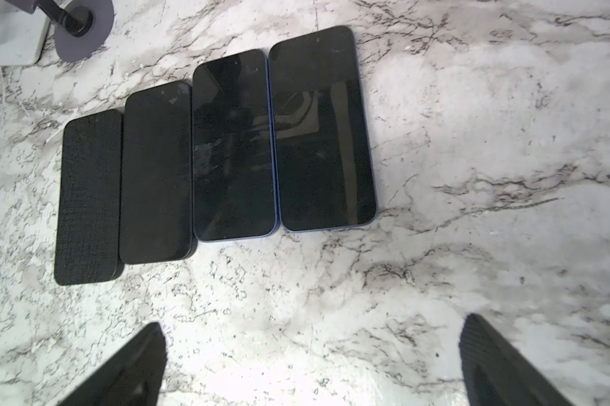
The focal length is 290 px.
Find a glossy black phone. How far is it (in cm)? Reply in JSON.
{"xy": [234, 187], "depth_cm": 22.8}
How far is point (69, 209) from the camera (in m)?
0.267
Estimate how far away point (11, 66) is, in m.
0.345
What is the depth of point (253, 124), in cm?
23.3
